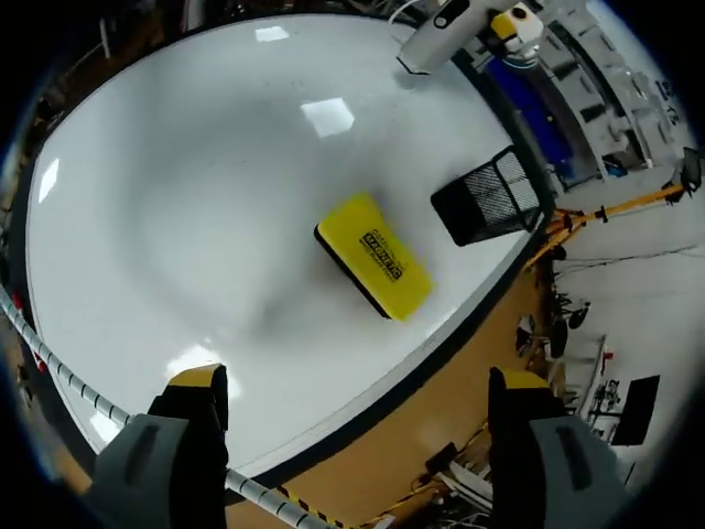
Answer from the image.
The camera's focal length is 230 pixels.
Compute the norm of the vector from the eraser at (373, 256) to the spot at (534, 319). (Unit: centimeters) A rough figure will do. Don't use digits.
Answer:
Two hundred twenty-five centimetres
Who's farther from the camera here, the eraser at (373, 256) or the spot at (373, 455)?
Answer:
The spot at (373, 455)
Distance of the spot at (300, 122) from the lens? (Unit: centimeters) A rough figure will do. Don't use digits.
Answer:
Twenty centimetres
